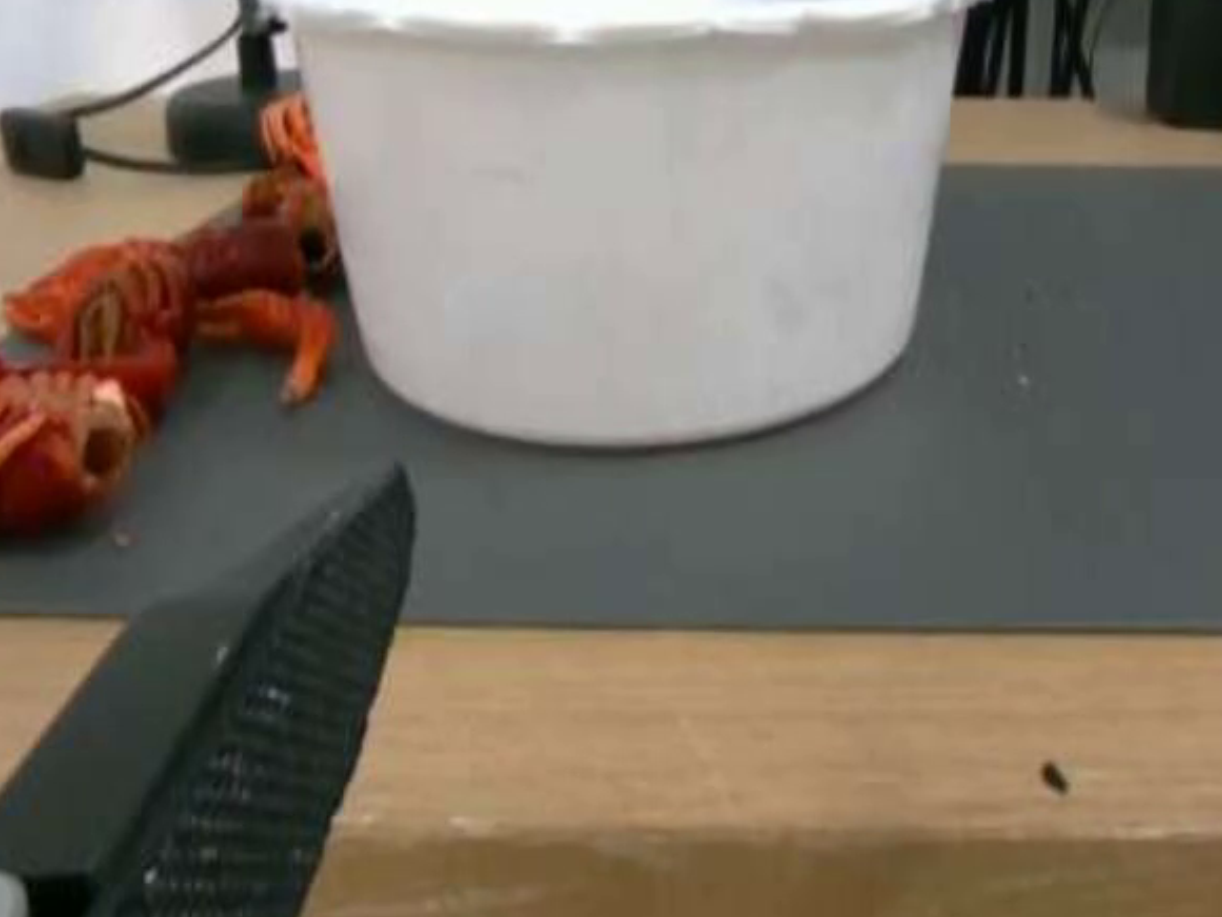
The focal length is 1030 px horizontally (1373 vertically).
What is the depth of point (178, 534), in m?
0.25
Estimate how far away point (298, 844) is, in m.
0.09
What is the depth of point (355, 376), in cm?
32.2
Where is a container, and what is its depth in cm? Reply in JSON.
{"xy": [633, 178], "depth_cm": 24.5}
